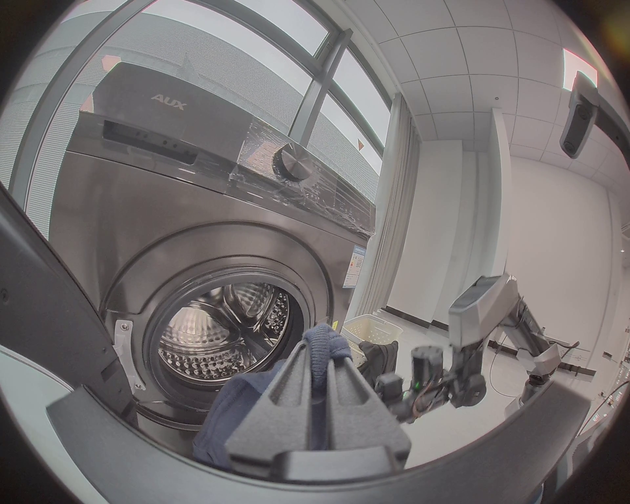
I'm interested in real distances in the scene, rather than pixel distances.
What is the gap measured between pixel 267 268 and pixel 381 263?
177.1 cm

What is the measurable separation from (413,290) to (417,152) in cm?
215.2

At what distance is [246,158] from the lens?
0.190 meters

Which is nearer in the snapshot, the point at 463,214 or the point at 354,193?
the point at 354,193

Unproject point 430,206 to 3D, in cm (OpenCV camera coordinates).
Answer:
(171.9, -66.0, 217.3)

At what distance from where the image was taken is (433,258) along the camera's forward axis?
2.080 meters

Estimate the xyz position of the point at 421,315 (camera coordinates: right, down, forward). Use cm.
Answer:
(150.1, 89.7, 206.6)

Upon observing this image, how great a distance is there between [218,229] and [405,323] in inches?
98.35

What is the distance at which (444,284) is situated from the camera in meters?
2.016

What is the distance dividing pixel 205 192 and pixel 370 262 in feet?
5.225

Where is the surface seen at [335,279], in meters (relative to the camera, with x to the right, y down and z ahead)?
(0.048, 0.063, 0.387)

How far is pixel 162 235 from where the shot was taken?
0.502 feet

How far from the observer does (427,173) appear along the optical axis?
222.4 centimetres

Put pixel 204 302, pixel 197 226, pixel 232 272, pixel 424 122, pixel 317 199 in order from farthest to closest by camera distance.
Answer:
pixel 424 122 > pixel 204 302 > pixel 317 199 > pixel 232 272 > pixel 197 226

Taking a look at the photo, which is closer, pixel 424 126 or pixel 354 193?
pixel 354 193

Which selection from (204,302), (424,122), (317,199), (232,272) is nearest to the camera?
(232,272)

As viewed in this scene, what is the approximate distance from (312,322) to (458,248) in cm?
257.7

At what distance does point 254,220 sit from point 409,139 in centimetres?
267.0

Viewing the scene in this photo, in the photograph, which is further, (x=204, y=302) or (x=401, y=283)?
(x=401, y=283)

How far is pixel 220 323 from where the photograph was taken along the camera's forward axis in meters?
0.508

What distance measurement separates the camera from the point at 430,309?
2.001 metres

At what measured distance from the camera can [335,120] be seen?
49.47 inches

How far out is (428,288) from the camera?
2068 millimetres
